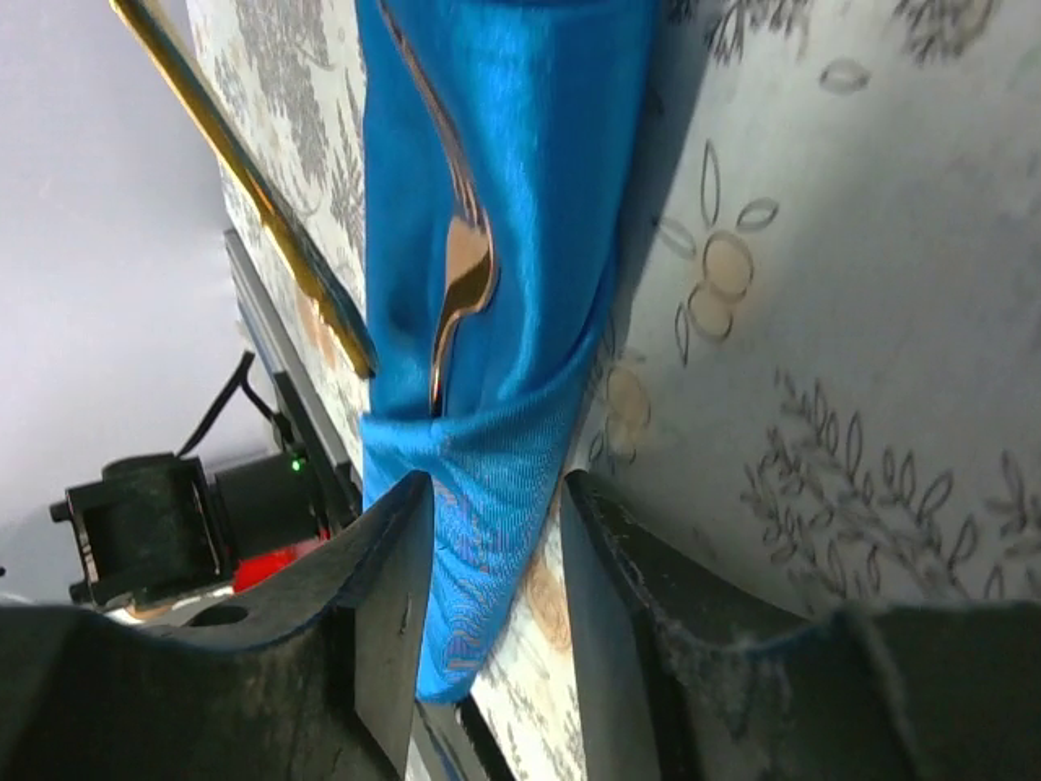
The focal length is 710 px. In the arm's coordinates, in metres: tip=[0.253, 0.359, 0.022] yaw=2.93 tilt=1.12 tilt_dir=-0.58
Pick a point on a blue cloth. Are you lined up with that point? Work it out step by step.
Blue cloth: at (534, 65)
Spot straight below the gripper: (497, 484)
Offset right in the image ~ 0.024 m
Offset up in the image ~ 0.083 m
Image right, in the arm's axes = (cos(yaw), sin(yaw)) = (cos(2.93), sin(2.93)) = (-0.978, 0.210)
Image up, in the arm's axes = (-sin(yaw), cos(yaw)) = (-0.210, -0.978)
Move = offset right * image right + offset up * image up = 0.024 * (-0.978, 0.210) + 0.083 * (-0.210, -0.978) = (-0.041, -0.076) m
New position = tip + move = (0.253, 0.359) + (-0.041, -0.076) = (0.212, 0.283) m
Length of the move = sqrt((-0.041)**2 + (-0.076)**2) = 0.086 m
Lined up (within 0.02 m)? 0.086 >= 0.02, so no
